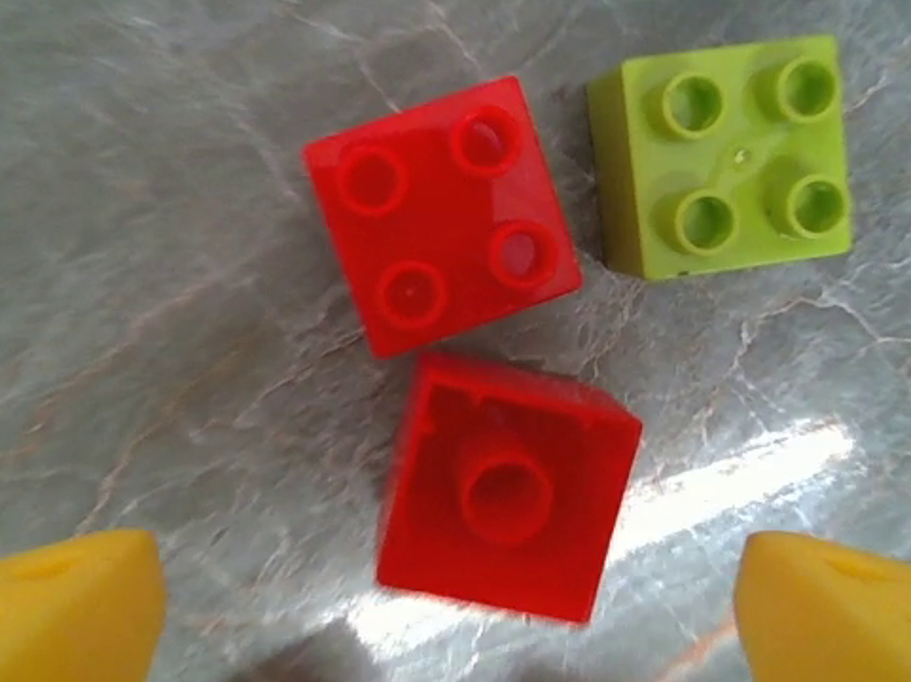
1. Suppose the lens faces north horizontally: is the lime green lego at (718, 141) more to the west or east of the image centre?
east
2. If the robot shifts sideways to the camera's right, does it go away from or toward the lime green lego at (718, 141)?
toward
